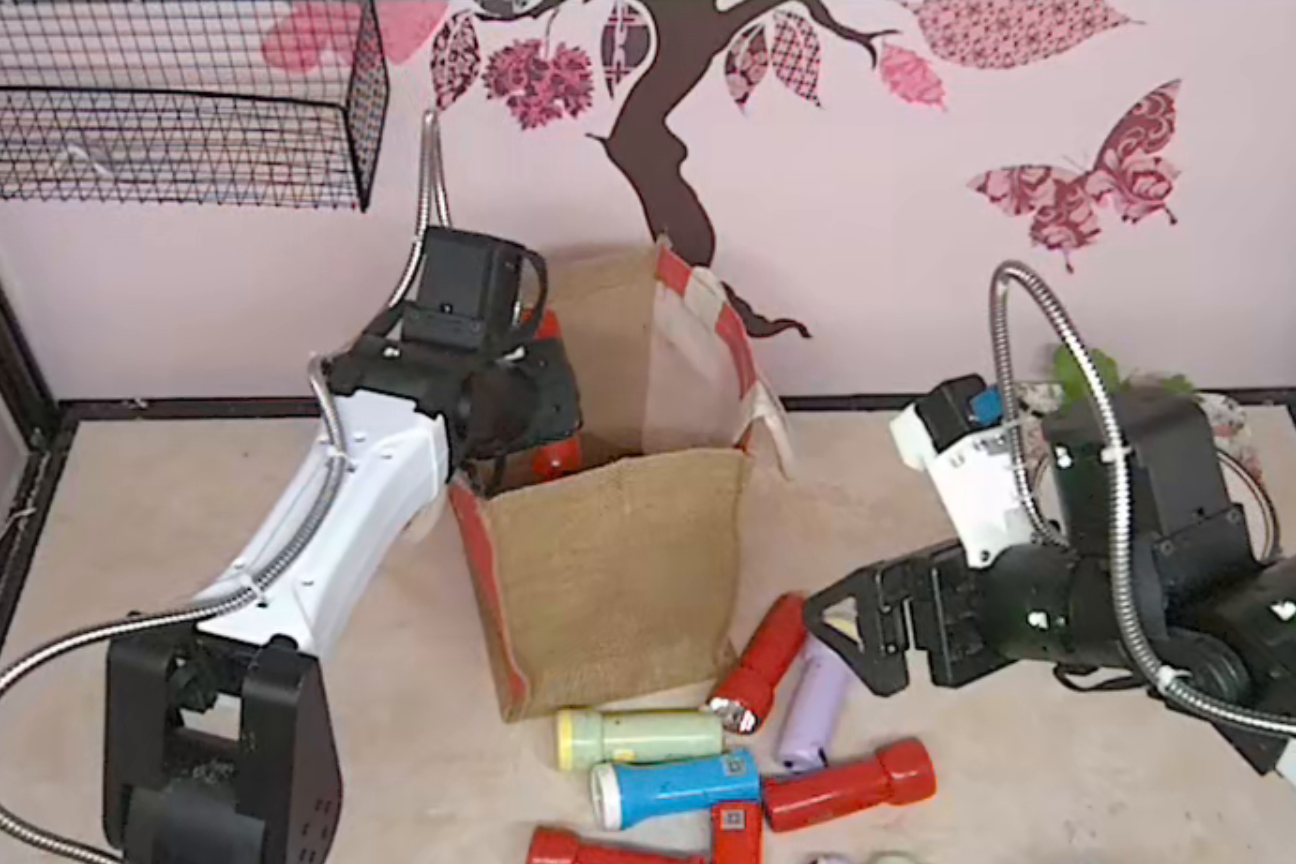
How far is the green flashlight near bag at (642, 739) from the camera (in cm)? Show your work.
Physical size ≈ 12.2 cm
Edges: (557, 739), (726, 739)
Size in the image = 726 - 557 = 169 px
Focal length ≈ 1360 px
Distance from the camera = focal length · physical size / size in the image = 1360 · 12.2 / 169 = 98.2 cm
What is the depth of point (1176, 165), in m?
1.124
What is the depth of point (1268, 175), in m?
1.136
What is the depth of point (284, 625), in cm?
60.3
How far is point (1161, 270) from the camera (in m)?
1.194
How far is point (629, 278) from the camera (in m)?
1.025
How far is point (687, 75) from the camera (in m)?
1.044
